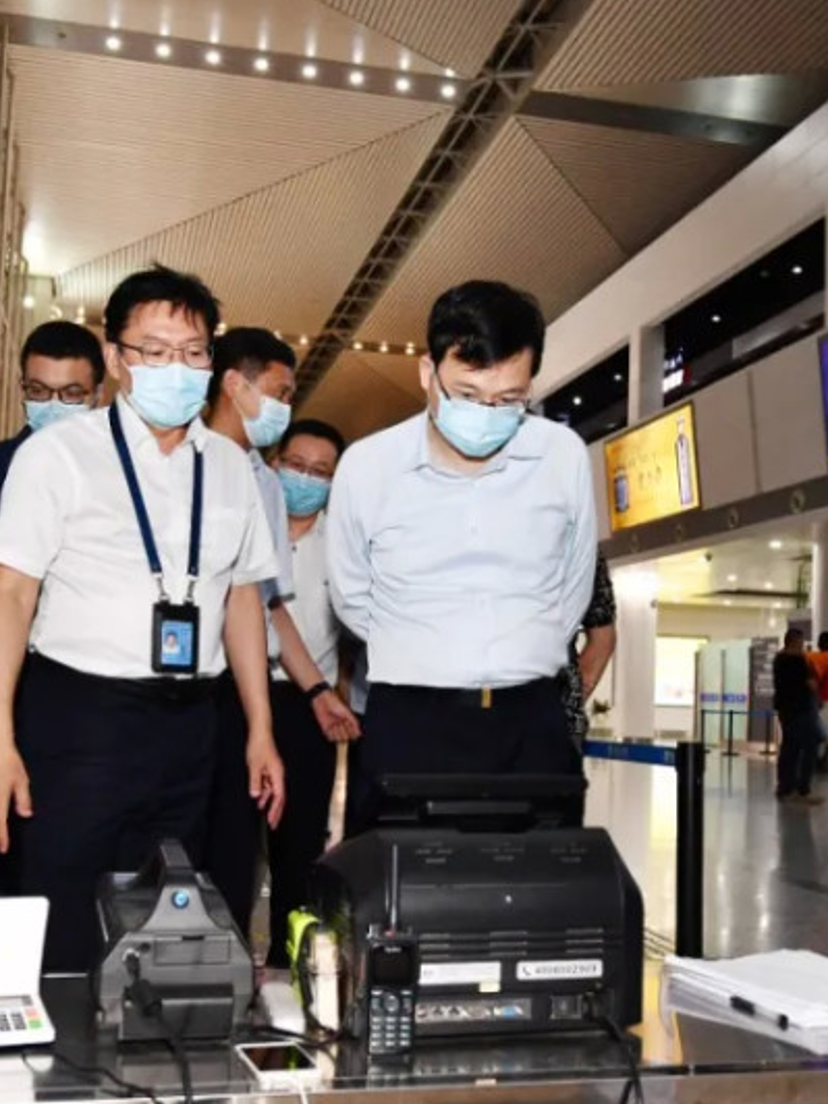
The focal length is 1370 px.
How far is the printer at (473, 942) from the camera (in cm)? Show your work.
Edge pixels: (310, 913), (642, 909)
Actual size ~ 30.4 cm
Size in the image = sqrt((642 - 310)**2 + (913 - 909)**2) = 332 px
Depth = focal length * actual size / size in the image = 1370 * 30.4 / 332 = 125.4 cm
